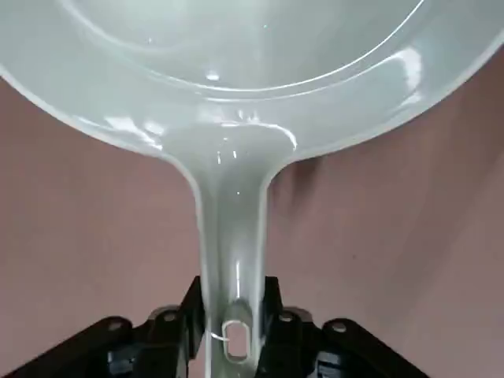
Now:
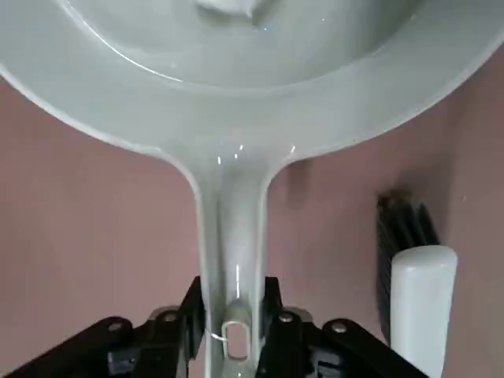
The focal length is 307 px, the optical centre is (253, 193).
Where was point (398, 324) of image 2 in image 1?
out of view
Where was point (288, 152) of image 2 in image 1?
moved
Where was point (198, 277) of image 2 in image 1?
on the gripper
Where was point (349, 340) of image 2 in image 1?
on the gripper
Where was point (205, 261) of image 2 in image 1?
moved
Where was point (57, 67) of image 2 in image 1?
out of view
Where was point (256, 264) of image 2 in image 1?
moved
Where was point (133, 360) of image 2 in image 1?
on the gripper
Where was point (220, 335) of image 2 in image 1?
moved
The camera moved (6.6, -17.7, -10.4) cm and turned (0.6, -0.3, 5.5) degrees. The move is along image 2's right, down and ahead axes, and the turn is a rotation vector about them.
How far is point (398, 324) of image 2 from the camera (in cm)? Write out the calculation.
Same point in image 1: out of view, so can't triangulate
Depth ≈ 20.9 cm
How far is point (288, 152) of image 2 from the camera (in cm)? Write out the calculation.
Same point in image 1: it moved, so can't triangulate
Depth ≈ 12.5 cm
